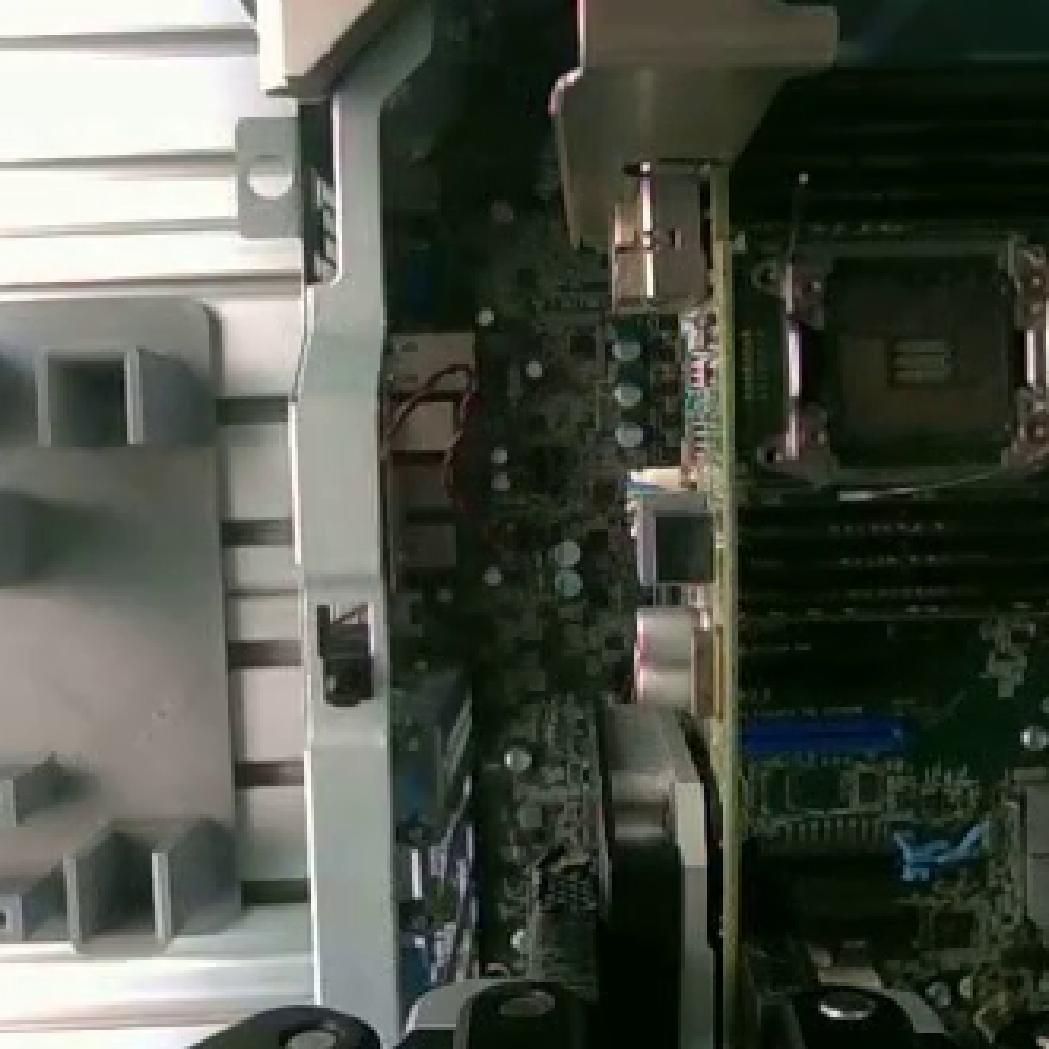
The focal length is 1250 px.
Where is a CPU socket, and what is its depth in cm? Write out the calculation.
Position in the image: (914, 340)
Edge pixels: (784, 361), (1044, 361)
Size in the image = 1044 - 784 = 260 px
True size ≈ 8.1 cm
Distance from the camera = focal length · true size / size in the image = 1250 · 8.1 / 260 = 38.9 cm
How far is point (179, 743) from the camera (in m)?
0.407
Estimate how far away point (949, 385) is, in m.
0.392
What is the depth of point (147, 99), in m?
0.404
